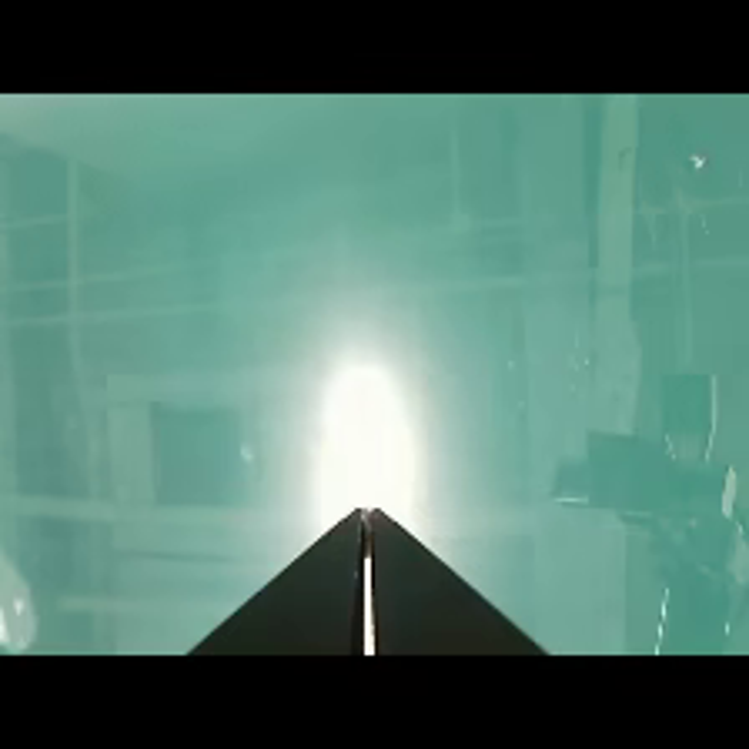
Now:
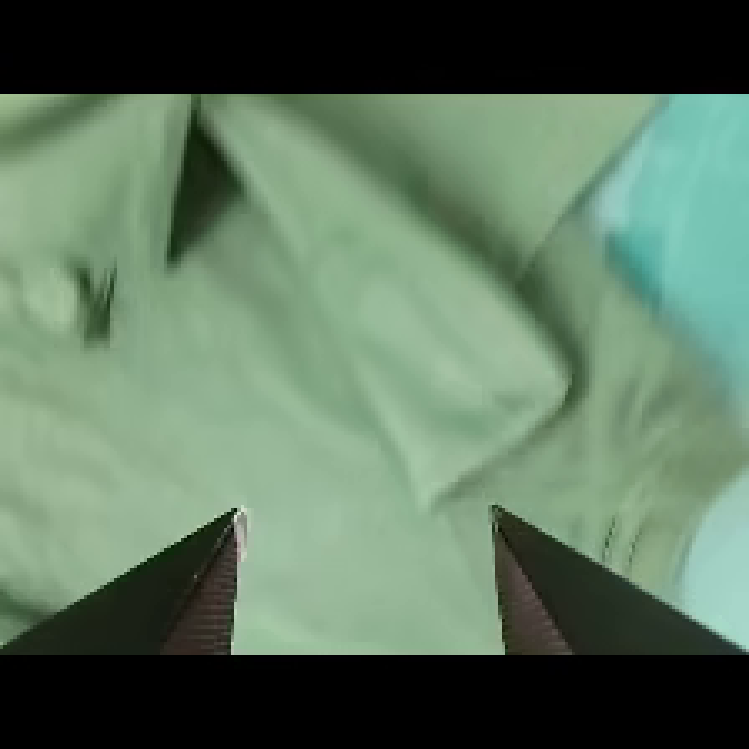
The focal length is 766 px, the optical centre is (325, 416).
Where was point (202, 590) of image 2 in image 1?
on the gripper
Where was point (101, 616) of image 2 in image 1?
on the gripper
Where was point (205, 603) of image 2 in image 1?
on the gripper
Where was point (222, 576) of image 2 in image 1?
on the gripper
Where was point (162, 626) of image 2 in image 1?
on the gripper
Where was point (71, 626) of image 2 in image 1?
on the gripper
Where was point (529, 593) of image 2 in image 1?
on the gripper
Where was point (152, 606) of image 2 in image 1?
on the gripper
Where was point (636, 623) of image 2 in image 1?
on the gripper
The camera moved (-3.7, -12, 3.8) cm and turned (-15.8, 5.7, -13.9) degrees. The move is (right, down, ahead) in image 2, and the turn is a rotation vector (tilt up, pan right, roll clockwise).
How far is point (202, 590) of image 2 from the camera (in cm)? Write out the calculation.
In image 1: it moves with the camera, so can't triangulate
Estimated depth ≈ 13.3 cm
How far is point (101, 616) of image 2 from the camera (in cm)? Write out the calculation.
In image 1: it moves with the camera, so can't triangulate
Estimated depth ≈ 11.3 cm
